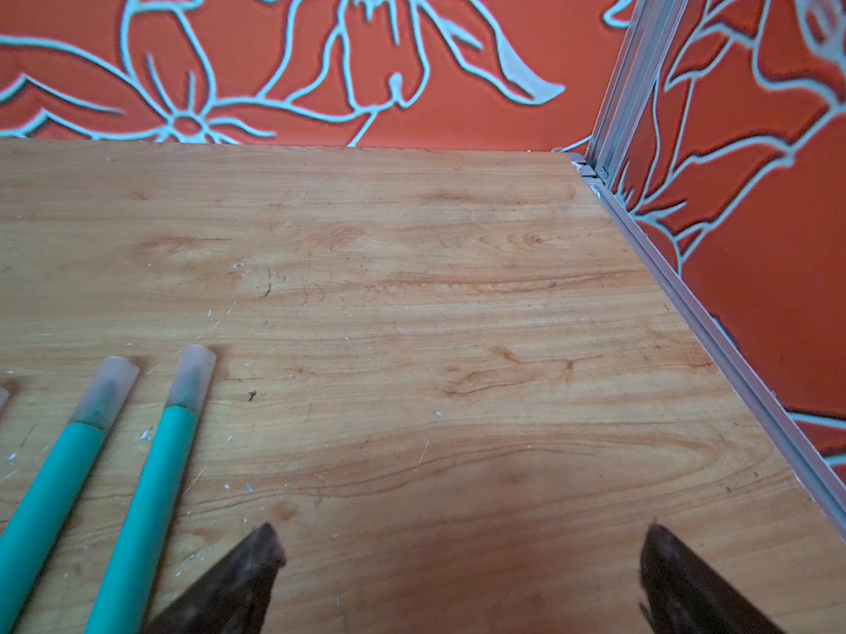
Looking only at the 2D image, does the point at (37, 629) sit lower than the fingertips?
Yes.
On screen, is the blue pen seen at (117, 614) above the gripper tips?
No.
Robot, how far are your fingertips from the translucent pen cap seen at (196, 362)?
17.5 cm, roughly.
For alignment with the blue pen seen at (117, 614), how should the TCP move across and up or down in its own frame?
The gripper should go 11.5 cm left and 5.3 cm down.
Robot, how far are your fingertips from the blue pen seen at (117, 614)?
12.8 cm, roughly.
